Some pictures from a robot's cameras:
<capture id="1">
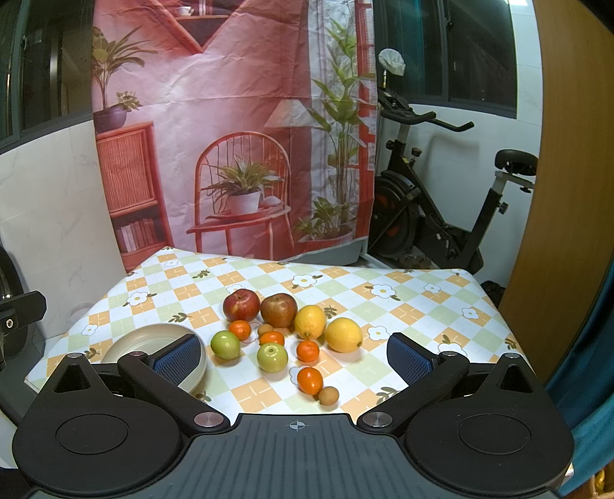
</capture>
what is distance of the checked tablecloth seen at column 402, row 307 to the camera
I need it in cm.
About 55.6 cm.
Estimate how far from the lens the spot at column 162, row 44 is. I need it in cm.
About 67.9 cm.
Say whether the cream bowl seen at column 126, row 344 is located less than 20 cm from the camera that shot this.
No.
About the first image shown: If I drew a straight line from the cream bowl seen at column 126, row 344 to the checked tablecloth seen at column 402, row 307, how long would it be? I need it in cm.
About 54.0 cm.
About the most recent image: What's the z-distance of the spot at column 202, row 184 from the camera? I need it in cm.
About 100.1 cm.
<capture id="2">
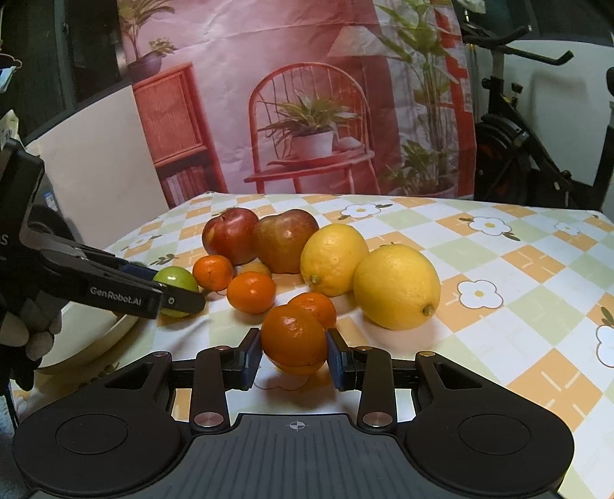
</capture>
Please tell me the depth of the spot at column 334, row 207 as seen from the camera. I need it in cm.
About 42.7 cm.
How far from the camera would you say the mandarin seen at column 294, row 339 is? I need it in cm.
About 12.7 cm.
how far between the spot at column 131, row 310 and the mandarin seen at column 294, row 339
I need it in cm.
About 10.6 cm.
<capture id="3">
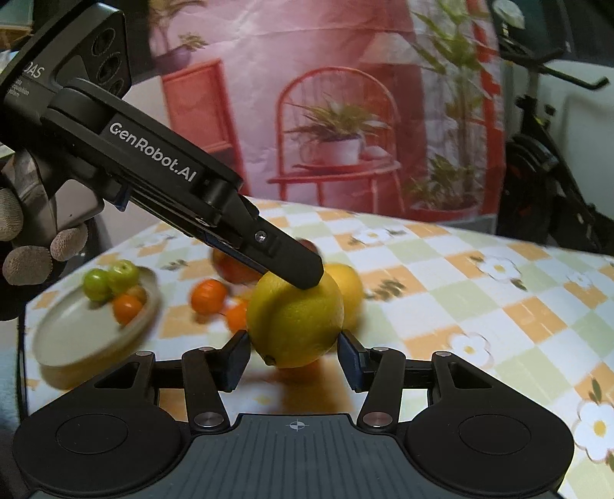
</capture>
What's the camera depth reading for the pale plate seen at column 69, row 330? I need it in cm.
About 28.3 cm.
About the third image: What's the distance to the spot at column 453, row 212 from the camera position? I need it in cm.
About 100.3 cm.
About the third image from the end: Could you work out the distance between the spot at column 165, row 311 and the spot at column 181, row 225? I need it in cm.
About 55.3 cm.
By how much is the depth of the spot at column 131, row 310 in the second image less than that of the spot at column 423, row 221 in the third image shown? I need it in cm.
86.5 cm.
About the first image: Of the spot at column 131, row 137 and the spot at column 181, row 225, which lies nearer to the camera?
The spot at column 131, row 137.
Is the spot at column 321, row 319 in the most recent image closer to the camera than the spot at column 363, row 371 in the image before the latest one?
No.
